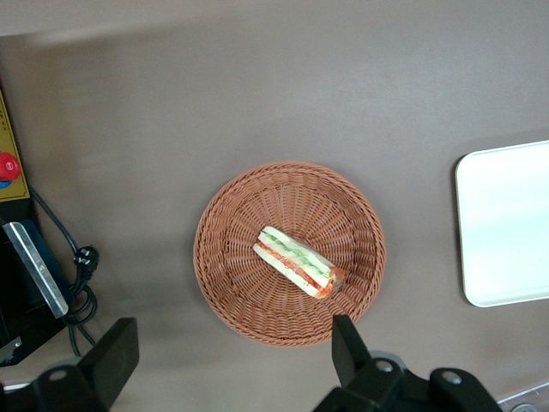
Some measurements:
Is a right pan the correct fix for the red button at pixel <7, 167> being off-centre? No
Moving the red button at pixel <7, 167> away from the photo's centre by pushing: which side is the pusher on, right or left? Right
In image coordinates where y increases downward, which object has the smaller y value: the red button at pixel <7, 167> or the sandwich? The red button
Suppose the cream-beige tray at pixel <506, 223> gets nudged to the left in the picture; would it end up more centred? Yes
